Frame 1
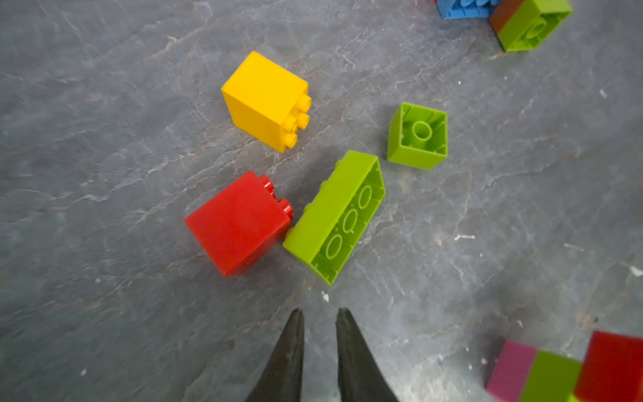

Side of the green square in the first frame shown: right.
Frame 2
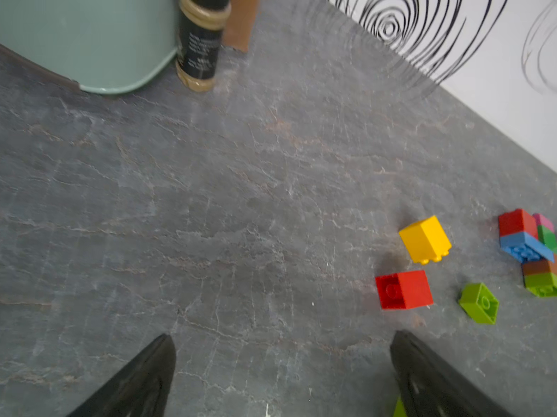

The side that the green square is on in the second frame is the right.
